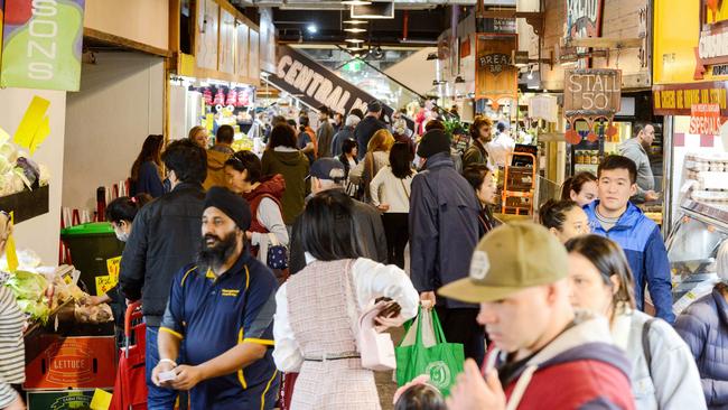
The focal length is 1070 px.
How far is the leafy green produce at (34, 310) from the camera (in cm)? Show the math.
Endpoints: (20, 309), (50, 309)
True span ≈ 16.5 cm
Span in the image = 50 − 20 = 30 px
Distance from the camera = focal length × true span / span in the image = 1070 × 16.5 / 30 = 588.5 cm
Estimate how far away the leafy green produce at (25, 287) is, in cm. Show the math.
Endpoints: (8, 284), (47, 284)
True span ≈ 21.7 cm
Span in the image = 47 − 8 = 39 px
Distance from the camera = focal length × true span / span in the image = 1070 × 21.7 / 39 = 595.4 cm
